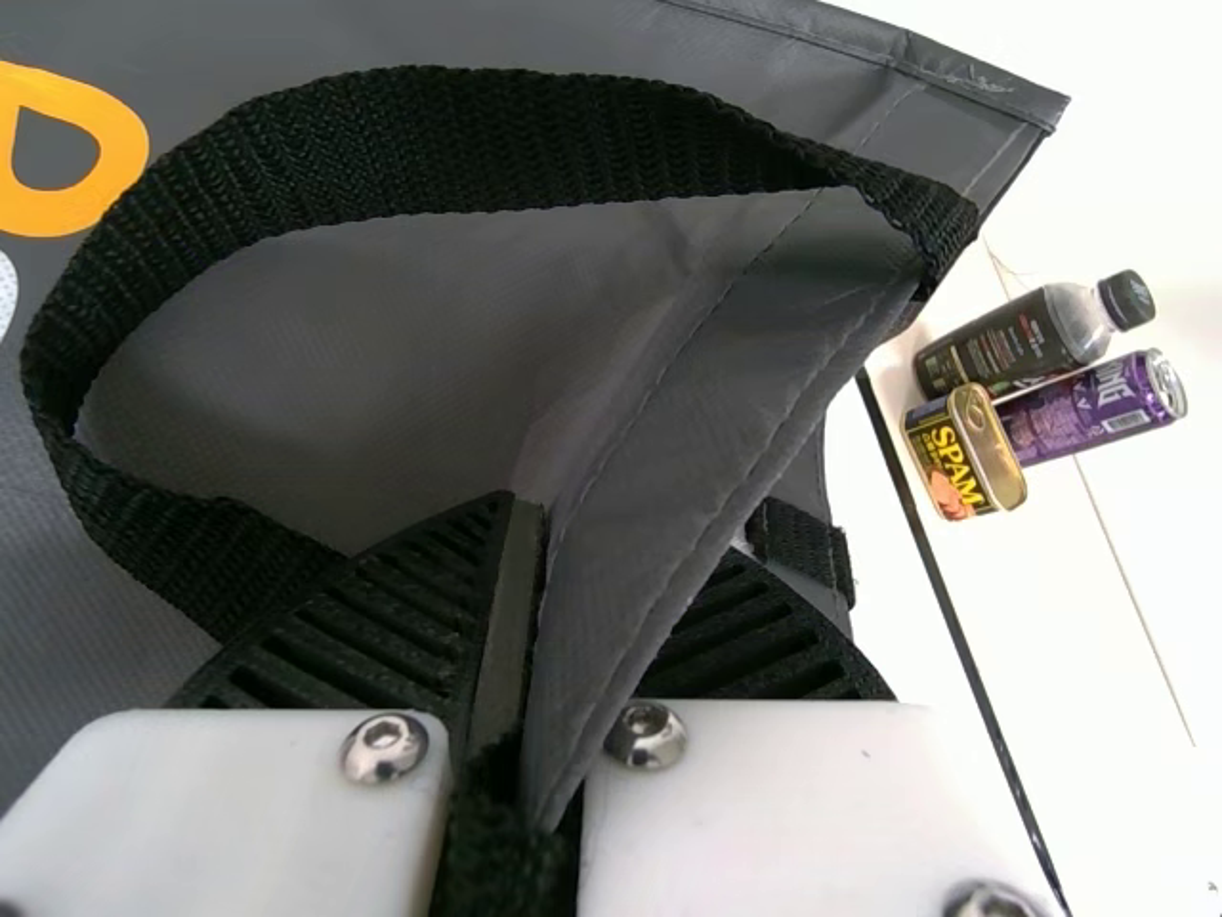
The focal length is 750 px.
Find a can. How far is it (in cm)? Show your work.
Location: (961, 449)
Edges: (939, 399), (989, 513)
Apparent size = √((989 − 939)² + (513 − 399)²) = 124 px
True size ≈ 9.3 cm
Distance from the camera = focal length × true size ÷ apparent size = 750 × 9.3 ÷ 124 = 56.3 cm
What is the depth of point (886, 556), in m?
0.531
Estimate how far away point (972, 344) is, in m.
0.582
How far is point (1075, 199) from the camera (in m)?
0.718
